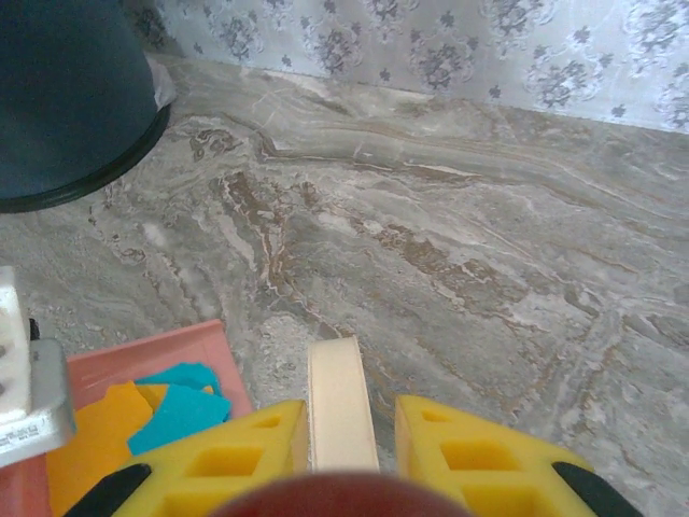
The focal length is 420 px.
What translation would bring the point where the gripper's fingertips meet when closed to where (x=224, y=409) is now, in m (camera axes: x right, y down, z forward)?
(-0.076, 0.058, 0.165)

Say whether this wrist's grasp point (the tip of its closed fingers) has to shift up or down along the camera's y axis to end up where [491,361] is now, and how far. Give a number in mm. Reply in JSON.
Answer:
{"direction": "down", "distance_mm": 33}

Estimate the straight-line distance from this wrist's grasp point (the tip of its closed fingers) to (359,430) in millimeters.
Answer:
64

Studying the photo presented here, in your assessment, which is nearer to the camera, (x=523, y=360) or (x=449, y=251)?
(x=523, y=360)

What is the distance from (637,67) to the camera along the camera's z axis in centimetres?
36.5

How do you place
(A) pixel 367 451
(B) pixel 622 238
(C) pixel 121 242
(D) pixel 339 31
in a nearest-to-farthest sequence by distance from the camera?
1. (A) pixel 367 451
2. (B) pixel 622 238
3. (C) pixel 121 242
4. (D) pixel 339 31

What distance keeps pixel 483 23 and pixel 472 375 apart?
311 millimetres

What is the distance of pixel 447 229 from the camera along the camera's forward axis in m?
0.346

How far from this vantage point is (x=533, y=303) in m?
0.304

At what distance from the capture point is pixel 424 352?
0.943 feet

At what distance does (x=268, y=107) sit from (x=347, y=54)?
0.332 ft

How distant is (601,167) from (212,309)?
358mm

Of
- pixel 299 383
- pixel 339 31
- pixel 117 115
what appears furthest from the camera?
pixel 339 31

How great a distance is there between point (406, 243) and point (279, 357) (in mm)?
134

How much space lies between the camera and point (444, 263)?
328 mm

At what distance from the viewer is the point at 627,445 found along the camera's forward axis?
24.8 centimetres

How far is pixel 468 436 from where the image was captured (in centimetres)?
7.3

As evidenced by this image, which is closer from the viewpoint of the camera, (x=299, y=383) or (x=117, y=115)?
(x=299, y=383)

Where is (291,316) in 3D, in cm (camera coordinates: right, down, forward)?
(-4.0, 4.2, 30.9)

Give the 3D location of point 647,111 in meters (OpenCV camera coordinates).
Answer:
(0.284, -0.139, 0.391)

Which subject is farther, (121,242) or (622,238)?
(121,242)

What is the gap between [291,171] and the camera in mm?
394

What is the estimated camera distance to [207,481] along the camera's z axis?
0.198ft

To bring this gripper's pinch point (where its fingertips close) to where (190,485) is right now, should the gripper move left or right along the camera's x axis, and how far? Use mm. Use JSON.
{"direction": "left", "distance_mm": 23}

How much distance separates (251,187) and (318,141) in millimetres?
85

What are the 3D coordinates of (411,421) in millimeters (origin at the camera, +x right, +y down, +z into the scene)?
(12, 30, 78)

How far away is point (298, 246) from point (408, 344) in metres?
0.120
